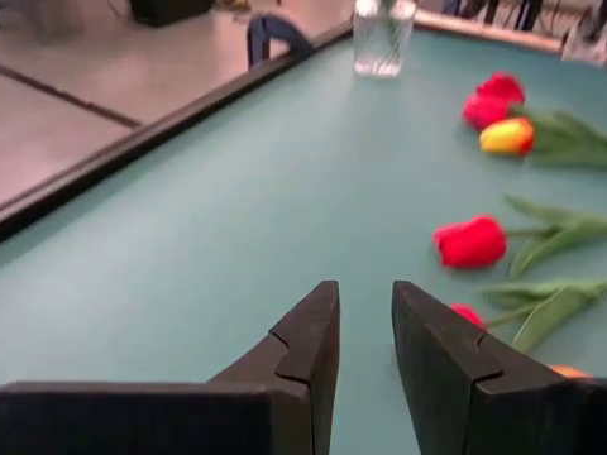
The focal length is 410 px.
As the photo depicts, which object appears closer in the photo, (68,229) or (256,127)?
(68,229)

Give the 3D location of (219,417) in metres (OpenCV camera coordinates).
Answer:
(-0.007, 0.016, 0.036)

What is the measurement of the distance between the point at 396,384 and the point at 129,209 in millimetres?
225

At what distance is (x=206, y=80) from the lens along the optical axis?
8.302 feet

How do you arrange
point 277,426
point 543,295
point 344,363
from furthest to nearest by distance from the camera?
point 543,295 → point 344,363 → point 277,426

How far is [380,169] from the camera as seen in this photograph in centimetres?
34.7

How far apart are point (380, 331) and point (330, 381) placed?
165 mm

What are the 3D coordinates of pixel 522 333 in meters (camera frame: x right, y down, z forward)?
(0.125, 0.060, 0.223)

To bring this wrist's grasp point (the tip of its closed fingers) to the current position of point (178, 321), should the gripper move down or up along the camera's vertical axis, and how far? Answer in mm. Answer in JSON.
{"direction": "down", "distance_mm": 34}

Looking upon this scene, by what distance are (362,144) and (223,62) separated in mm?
2628

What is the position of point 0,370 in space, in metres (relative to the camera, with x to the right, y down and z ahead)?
(-0.154, 0.073, 0.217)

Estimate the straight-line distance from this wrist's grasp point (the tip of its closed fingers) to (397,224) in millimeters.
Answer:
197

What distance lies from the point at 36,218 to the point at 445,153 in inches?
12.98

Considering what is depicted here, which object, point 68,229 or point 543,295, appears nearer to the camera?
point 543,295

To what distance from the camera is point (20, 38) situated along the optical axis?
9.652 ft

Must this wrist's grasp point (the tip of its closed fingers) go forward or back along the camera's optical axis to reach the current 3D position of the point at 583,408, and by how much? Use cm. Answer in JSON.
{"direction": "back", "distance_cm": 7.3}

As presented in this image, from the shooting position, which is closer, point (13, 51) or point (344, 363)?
point (344, 363)

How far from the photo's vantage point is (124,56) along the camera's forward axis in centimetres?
278.0

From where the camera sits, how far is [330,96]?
44.8 centimetres

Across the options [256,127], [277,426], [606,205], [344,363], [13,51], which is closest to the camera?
[277,426]

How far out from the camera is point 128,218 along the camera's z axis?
303 mm

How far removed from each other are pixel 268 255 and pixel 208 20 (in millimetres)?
3575

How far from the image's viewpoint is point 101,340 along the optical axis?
9.03 inches

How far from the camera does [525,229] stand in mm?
292

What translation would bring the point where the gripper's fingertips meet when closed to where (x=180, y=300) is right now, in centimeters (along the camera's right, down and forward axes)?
(-9.1, 2.3, 14.1)

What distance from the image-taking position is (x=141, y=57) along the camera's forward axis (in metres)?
2.77

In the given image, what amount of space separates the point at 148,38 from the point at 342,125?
3126 mm
